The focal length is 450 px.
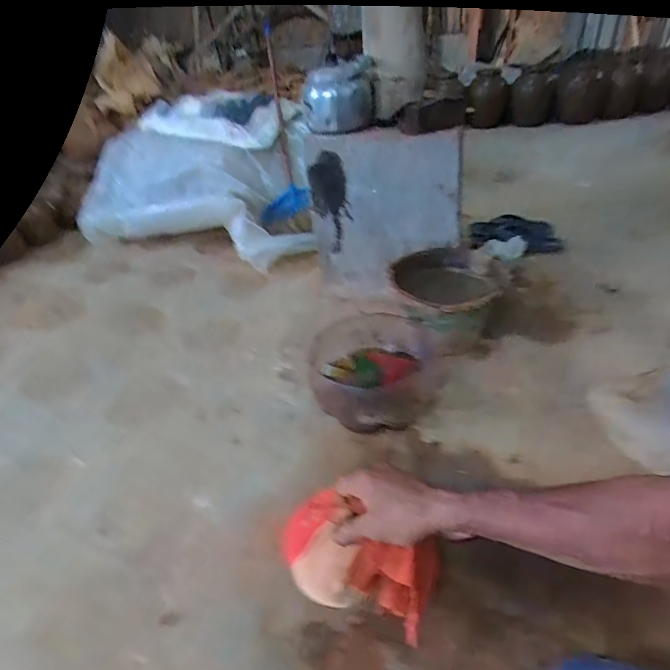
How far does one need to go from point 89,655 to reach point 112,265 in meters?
1.256

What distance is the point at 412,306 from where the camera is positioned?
2.900ft

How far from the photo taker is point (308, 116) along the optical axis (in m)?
1.008

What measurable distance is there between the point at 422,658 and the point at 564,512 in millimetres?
278

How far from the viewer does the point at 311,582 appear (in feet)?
1.645

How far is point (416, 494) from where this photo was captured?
453 millimetres

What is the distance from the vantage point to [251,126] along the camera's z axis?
1.503 m

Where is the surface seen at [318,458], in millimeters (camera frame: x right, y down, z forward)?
(-28, 212, 765)

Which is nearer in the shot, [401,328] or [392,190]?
[401,328]

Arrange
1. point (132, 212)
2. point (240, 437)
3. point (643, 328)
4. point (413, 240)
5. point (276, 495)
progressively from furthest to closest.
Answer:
point (132, 212) > point (413, 240) > point (643, 328) > point (240, 437) > point (276, 495)

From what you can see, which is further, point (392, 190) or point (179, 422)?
point (392, 190)

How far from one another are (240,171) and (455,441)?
1217 millimetres

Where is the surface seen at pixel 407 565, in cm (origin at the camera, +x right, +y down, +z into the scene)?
(7.4, 23.3, 45.0)

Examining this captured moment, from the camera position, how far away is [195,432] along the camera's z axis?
859 millimetres

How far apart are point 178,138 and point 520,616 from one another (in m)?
1.673

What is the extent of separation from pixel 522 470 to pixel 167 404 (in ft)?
2.229

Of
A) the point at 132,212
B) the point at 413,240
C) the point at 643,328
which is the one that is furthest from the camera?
the point at 132,212

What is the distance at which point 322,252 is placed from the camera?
3.796 ft

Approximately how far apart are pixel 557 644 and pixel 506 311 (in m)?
0.676

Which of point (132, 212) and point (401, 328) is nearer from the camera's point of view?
point (401, 328)

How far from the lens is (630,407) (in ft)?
2.607

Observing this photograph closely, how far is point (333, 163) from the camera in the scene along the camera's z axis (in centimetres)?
101.6

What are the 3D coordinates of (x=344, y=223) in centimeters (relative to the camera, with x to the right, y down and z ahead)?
(2.2, -27.2, 108.6)
